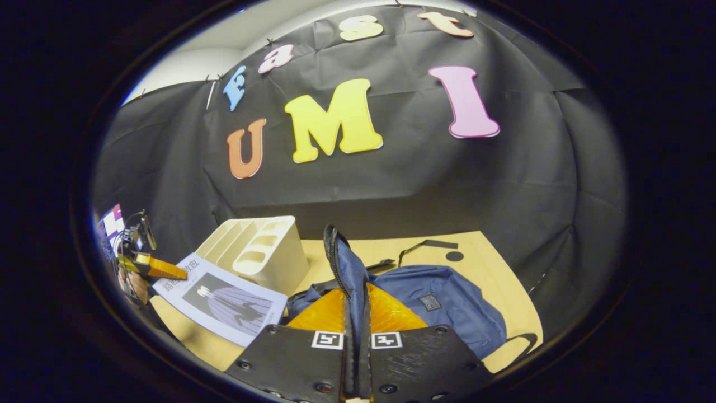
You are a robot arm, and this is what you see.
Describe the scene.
A fisheye view shows a light wooden table against a black fabric backdrop decorated with colorful letters. On the table are a blue bag, a cream organizer with compartments, and a book or magazine with a figure on its cover. A gripper with black plates and orange fingers is in the foreground.
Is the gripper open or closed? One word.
Closed
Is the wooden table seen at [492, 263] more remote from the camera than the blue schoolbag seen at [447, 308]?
yes
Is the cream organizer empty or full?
The cream organizer looks empty.
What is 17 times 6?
17 times 6 is 102.
